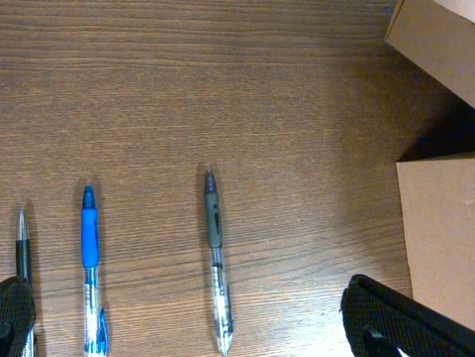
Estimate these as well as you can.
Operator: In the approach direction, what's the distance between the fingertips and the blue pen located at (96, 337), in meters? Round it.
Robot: About 0.09 meters.
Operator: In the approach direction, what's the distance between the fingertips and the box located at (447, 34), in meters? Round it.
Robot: About 0.15 meters.
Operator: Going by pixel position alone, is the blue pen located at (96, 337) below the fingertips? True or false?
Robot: True.
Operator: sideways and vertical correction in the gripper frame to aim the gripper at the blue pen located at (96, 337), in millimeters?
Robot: Left by 69 millimeters, down by 131 millimeters.
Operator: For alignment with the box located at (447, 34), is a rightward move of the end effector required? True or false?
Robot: True.
